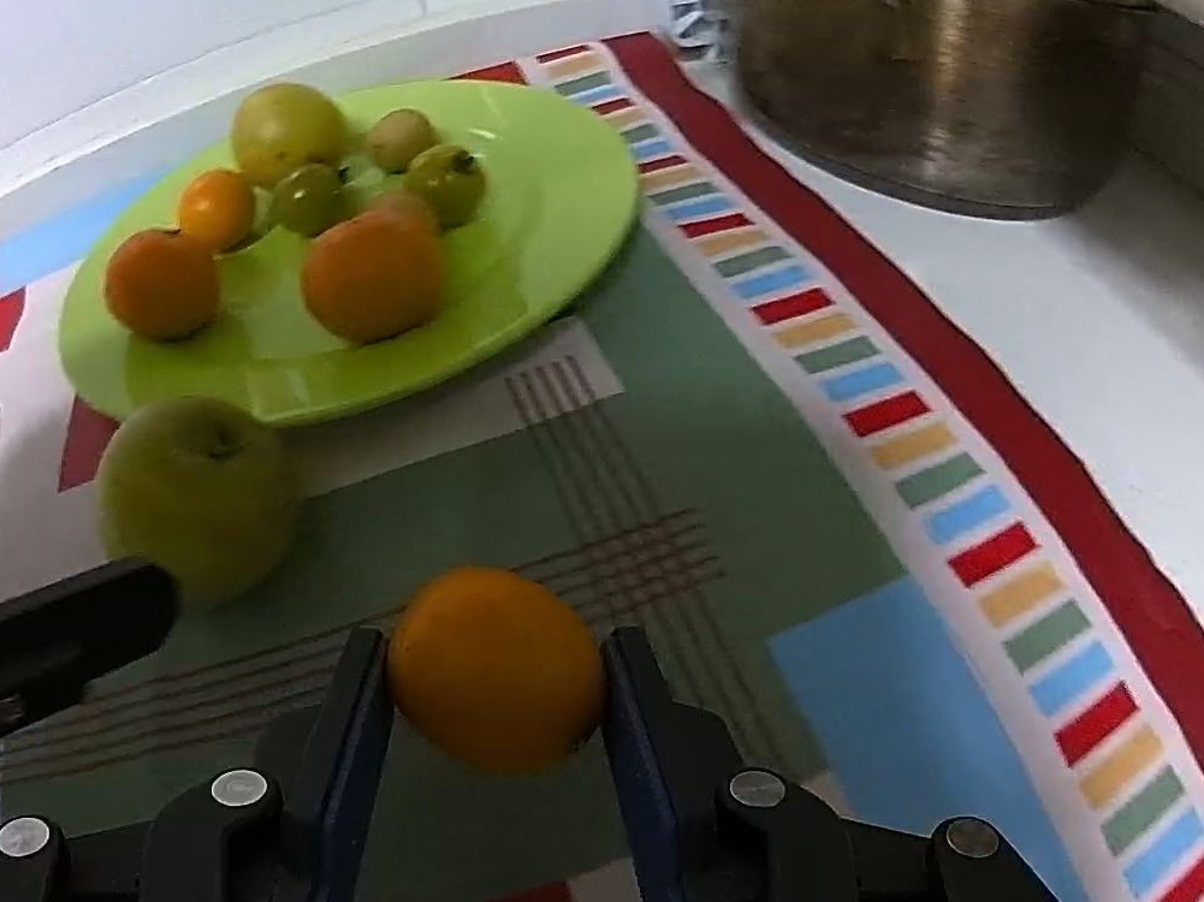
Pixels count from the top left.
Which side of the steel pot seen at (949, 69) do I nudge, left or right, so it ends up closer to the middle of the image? right
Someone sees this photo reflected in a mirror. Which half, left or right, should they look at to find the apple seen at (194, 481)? right
